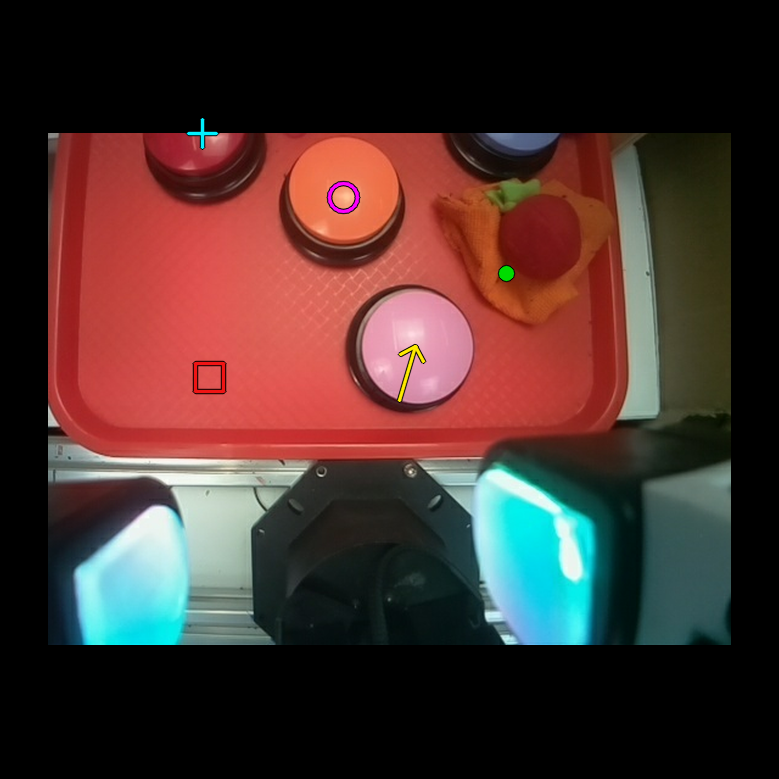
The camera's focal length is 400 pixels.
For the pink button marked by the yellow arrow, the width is 8.3 cm.
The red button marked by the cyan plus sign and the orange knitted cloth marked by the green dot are 22.3 cm apart.
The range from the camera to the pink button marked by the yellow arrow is 25.7 cm.
